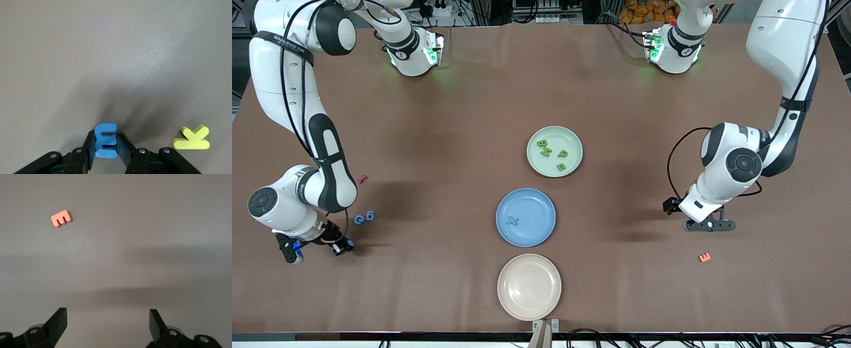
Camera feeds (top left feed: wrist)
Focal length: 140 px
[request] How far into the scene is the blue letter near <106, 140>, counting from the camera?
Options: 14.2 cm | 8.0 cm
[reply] 14.2 cm
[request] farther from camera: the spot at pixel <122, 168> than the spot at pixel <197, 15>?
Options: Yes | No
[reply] No
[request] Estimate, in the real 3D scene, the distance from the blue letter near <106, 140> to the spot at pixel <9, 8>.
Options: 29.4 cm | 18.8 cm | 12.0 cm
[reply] 18.8 cm
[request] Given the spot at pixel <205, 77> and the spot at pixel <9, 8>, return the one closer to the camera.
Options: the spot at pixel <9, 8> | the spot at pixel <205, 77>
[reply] the spot at pixel <205, 77>
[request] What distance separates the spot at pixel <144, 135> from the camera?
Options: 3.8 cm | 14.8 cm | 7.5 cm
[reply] 14.8 cm
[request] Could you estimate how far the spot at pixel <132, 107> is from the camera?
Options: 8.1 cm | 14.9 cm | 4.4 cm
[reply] 14.9 cm
